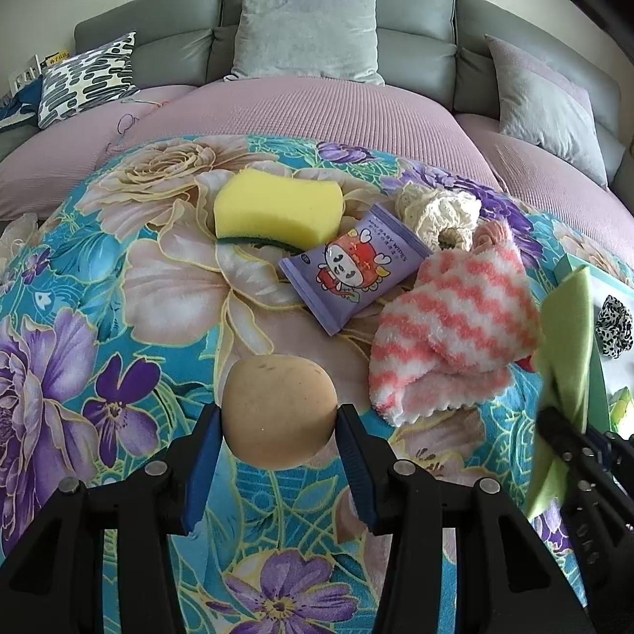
**If I nudge the cream scrunchie away from the yellow sponge, which way does it travel in the photo, right or left?
A. left
B. right**
B. right

**If this photo were rotated 360 degrees, which side would the cream scrunchie be on, right or left?
A. right
B. left**
A. right

**Would a student be correct in claiming the camera is closer to the tan egg-shaped soft ball than to the yellow sponge?
A. no
B. yes**
B. yes

**If the image were mirrored left to right before planning, on which side, right or left, would the pink-and-white striped fluffy towel at x=448, y=337 appear?
A. left
B. right**
A. left

**As a diptych made by cutting this image in two, which panel omits the pink-and-white striped fluffy towel at x=448, y=337, left or right?
A. left
B. right**
A. left

**Using the usual image convention with the origin at the top-left corner, which has a smaller row index: the yellow sponge or the tan egg-shaped soft ball?
A. the yellow sponge
B. the tan egg-shaped soft ball**
A. the yellow sponge

